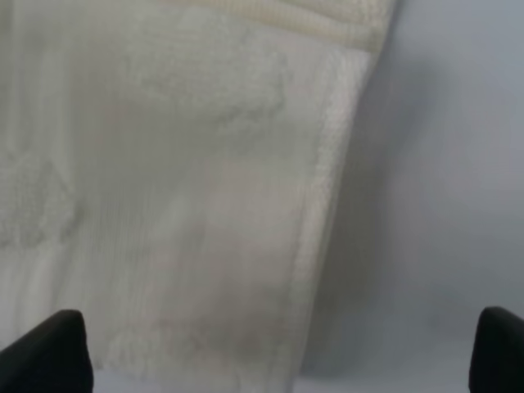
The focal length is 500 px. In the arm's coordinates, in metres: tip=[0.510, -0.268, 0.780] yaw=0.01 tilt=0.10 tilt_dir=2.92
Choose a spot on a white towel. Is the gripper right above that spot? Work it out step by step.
White towel: pixel (211, 258)
Spot straight below the gripper: (278, 267)
Gap right in the picture ≈ -0.021 m
Gap up in the picture ≈ -0.001 m
Picture right, in the arm's axes = (cos(yaw), sin(yaw)) = (cos(0.01), sin(0.01)) = (1.000, 0.010)
Picture up, in the arm's axes = (-sin(yaw), cos(yaw)) = (-0.010, 1.000)
Move = gap right × picture right + gap up × picture up = -0.021 × (1.000, 0.010) + (-0.001) × (-0.010, 1.000) = (-0.021, -0.001) m
Goal = tip + move = (0.510, -0.268) + (-0.021, -0.001) = (0.489, -0.269) m
Distance to move = √((-0.021)² + (-0.001)²) = 0.021 m
Lined up (within 0.02 m)? 0.021 ≥ 0.02, so no
